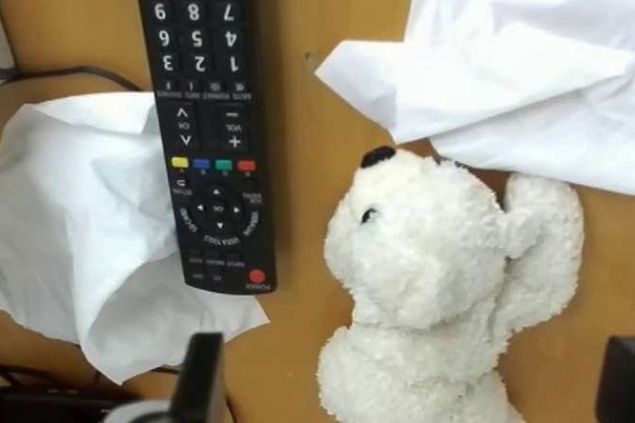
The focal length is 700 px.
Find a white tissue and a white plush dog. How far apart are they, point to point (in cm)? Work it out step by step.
White tissue: at (83, 276), depth ~ 31.8 cm
White plush dog: at (456, 269), depth ~ 27.3 cm
Difference across the image ~ 15.8 cm
Depth difference = 31.8 - 27.3 = 4.5 cm
Distance = sqrt(difference across the image**2 + depth difference**2) = sqrt(15.8**2 + 4.5**2) = 16.4 cm
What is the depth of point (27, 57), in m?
0.339
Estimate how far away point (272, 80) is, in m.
0.319
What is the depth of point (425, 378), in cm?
32.0
